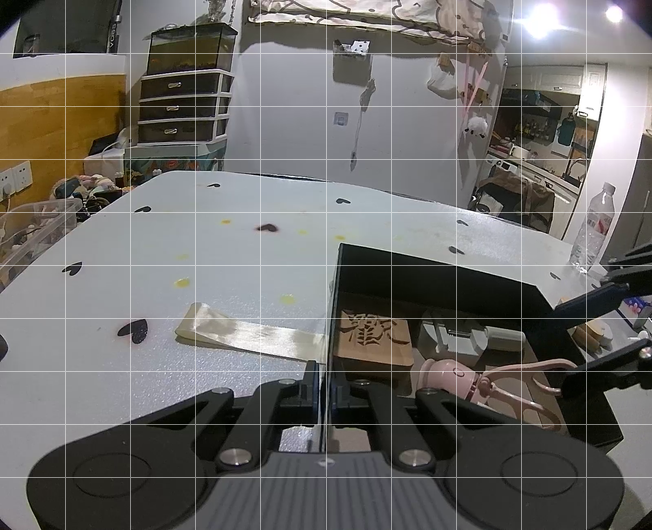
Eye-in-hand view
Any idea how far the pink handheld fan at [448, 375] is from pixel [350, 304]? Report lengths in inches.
3.9
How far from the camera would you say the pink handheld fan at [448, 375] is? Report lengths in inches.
8.0
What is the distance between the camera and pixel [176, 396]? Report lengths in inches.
7.0
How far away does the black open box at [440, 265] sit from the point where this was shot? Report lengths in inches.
9.5
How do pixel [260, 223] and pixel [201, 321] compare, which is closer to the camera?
pixel [201, 321]
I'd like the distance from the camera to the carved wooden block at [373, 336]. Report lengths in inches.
8.8
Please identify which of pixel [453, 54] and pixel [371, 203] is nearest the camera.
pixel [371, 203]
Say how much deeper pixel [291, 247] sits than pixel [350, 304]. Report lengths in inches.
4.6
